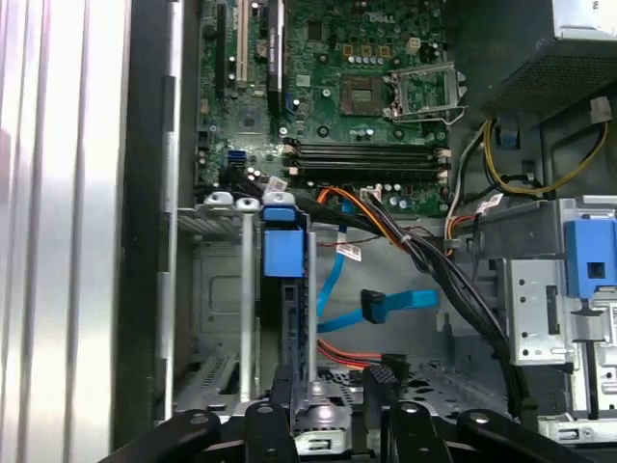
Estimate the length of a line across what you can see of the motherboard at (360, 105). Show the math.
Actual size ≈ 24.9 cm
Edge pixels: (200, 99), (462, 109)
Apparent size = √((462 − 200)² + (109 − 99)²) = 262 px
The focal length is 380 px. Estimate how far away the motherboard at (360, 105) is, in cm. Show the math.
Distance from the camera = focal length × actual size / apparent size = 380 × 24.9 / 262 = 36.1 cm
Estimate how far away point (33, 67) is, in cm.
37.6
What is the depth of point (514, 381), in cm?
23.9
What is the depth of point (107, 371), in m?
0.35
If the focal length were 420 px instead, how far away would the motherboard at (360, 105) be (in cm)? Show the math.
Distance from the camera = focal length × actual size / apparent size = 420 × 24.9 / 262 = 39.9 cm
